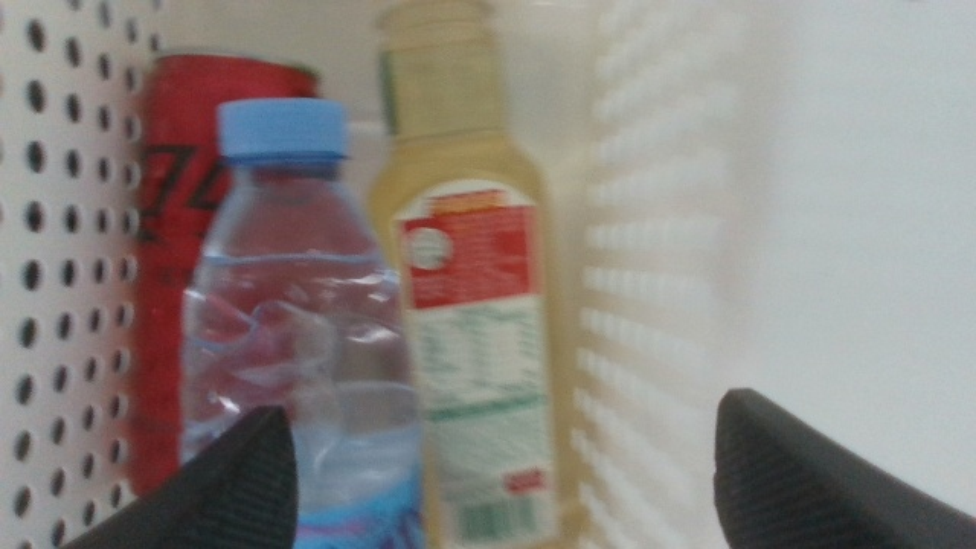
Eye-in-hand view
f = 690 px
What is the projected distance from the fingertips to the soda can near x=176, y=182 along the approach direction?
11.6 cm
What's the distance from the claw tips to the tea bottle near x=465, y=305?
9.6 cm
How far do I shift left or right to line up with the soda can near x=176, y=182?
10.3 cm left
